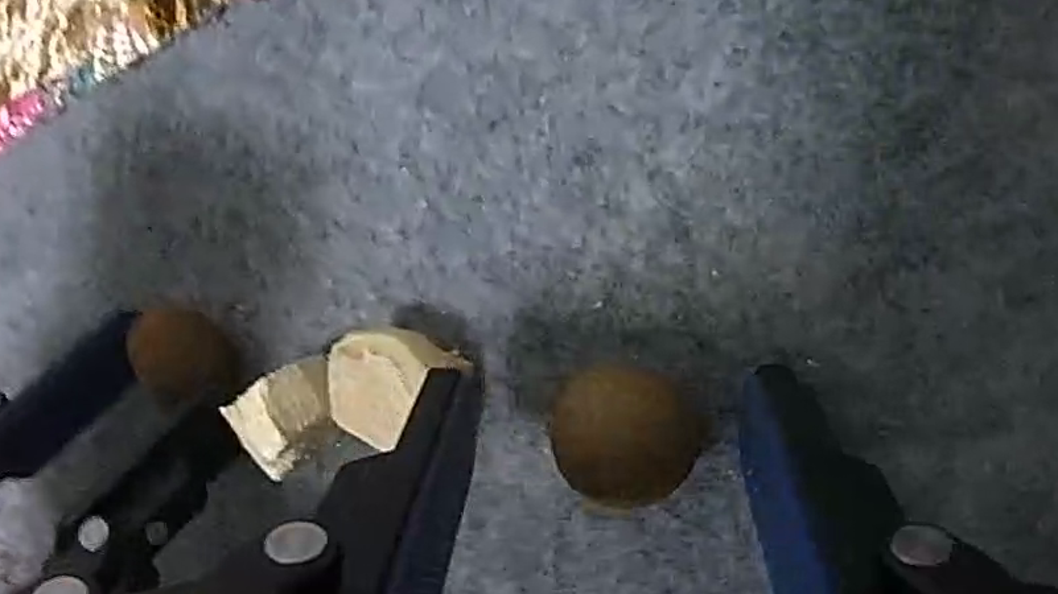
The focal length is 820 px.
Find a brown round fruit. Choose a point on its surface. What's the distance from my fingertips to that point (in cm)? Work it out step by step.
Where the fingertips would meet: at (610, 415), depth: about 12.9 cm
Brown round fruit: at (629, 436), depth: about 10.9 cm
Ahead = object depth - fingertip depth = 10.9 - 12.9 = -2.0 cm
Right of the fingertips: about 0.2 cm
Down from the fingertips: about -0.3 cm
Distance = sqrt(ahead^2 + right^2 + down^2) = sqrt((-2.0)^2 + 0.2^2 + (-0.3)^2) = 2.0 cm
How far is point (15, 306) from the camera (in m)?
0.203
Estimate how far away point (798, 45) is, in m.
0.116
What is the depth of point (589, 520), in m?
0.122
